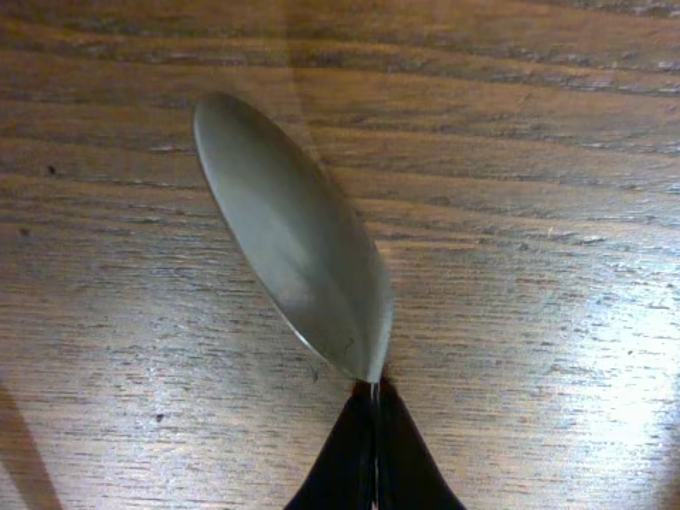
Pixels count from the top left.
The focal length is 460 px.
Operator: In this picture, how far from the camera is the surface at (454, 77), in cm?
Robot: Roughly 6.6 cm.
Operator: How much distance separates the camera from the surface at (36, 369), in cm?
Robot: About 9.9 cm from the camera.
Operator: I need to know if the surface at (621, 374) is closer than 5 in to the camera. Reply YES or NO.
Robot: YES
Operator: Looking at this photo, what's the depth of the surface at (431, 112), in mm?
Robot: I'd say 68 mm.
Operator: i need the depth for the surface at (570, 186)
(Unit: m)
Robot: Somewhere near 0.070 m.
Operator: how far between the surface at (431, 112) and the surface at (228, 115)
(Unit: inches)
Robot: It comes to 1.2 in.
